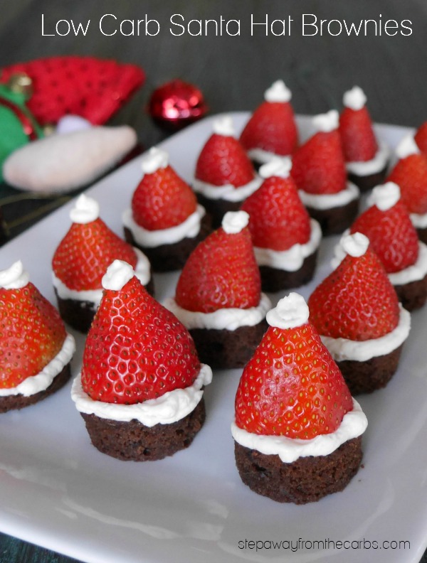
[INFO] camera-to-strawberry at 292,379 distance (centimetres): 31.1
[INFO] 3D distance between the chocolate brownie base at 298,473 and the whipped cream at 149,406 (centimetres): 5.1
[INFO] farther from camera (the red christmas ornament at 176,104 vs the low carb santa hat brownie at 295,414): red christmas ornament
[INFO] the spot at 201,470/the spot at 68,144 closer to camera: spot at 201,470
